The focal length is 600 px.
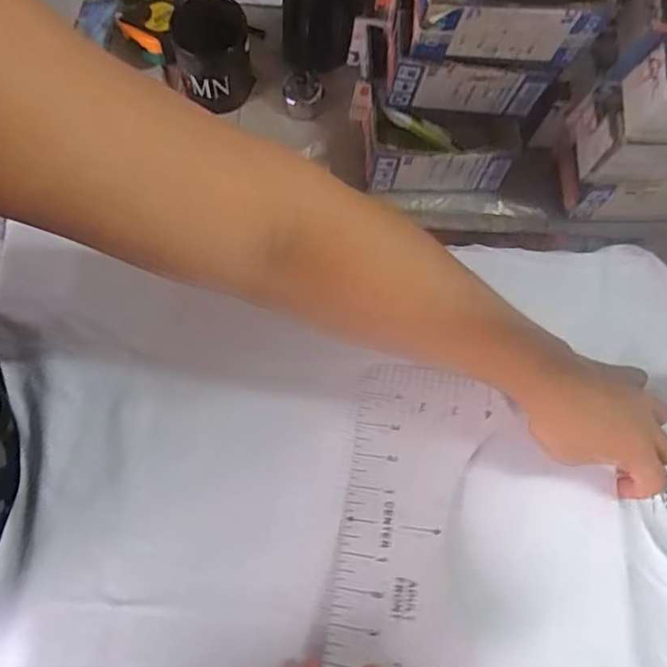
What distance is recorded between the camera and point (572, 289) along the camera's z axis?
0.563 meters

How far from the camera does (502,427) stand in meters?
0.497

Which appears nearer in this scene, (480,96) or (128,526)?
(128,526)

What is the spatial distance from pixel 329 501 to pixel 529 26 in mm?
435

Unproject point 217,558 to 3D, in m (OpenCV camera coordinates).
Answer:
(-0.093, 0.180, 0.469)

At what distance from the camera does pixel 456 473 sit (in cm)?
48.4

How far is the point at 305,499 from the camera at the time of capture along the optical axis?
1.598 feet

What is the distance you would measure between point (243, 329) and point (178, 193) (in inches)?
9.39

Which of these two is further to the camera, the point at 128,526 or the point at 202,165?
the point at 128,526

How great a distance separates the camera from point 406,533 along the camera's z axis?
468mm

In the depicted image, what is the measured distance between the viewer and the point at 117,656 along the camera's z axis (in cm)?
44.3

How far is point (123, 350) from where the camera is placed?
507 mm

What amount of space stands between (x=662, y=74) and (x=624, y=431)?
0.986 ft

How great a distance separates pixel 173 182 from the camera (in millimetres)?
275

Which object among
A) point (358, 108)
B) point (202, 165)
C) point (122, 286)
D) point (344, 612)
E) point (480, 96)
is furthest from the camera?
point (358, 108)

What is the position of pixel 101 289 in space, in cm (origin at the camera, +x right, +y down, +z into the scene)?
(-20.1, -3.8, 50.8)

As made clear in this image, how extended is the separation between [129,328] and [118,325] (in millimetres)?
10

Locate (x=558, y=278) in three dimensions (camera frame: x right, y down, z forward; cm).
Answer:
(20.2, -4.9, 56.3)

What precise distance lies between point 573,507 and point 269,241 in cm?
34.7

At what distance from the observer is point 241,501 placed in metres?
0.486

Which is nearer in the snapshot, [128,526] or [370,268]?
[370,268]

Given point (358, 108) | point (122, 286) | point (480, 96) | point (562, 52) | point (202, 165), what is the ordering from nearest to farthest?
point (202, 165)
point (122, 286)
point (562, 52)
point (480, 96)
point (358, 108)

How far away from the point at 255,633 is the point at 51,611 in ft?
0.522
